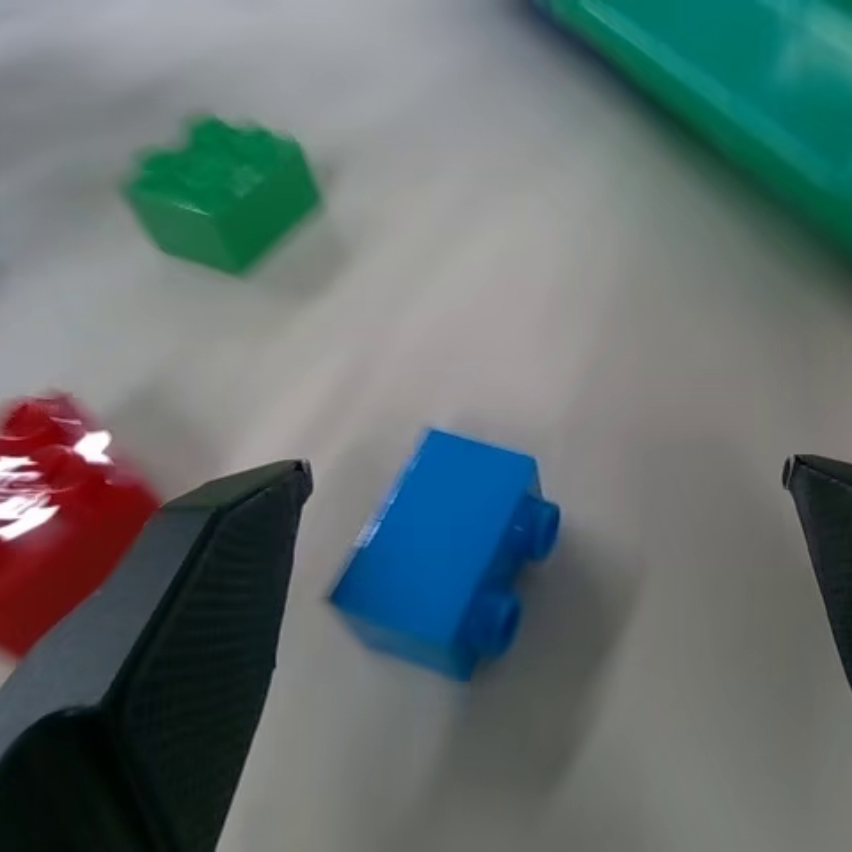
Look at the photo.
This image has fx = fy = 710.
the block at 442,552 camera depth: 10.1 centimeters.
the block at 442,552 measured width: 2.5 centimeters.
